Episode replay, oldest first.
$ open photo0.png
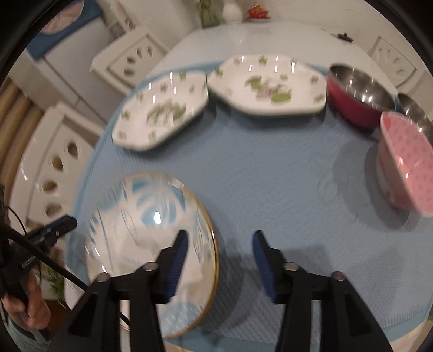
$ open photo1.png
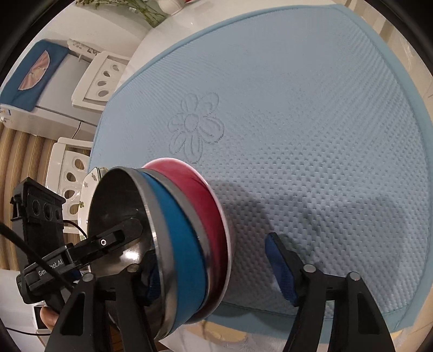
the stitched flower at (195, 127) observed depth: 193 mm
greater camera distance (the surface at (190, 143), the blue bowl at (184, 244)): the surface at (190, 143)
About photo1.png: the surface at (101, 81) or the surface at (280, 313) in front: the surface at (280, 313)
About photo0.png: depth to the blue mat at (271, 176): 184 mm
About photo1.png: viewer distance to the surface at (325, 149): 116 mm
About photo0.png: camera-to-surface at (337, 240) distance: 141 mm
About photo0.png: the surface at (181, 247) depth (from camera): 97 mm
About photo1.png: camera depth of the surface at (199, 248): 82 mm
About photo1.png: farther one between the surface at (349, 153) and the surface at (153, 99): the surface at (153, 99)
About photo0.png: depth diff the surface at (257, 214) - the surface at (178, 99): -91 mm
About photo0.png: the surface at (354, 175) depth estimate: 157 mm
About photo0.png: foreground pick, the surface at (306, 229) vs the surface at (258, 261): the surface at (258, 261)
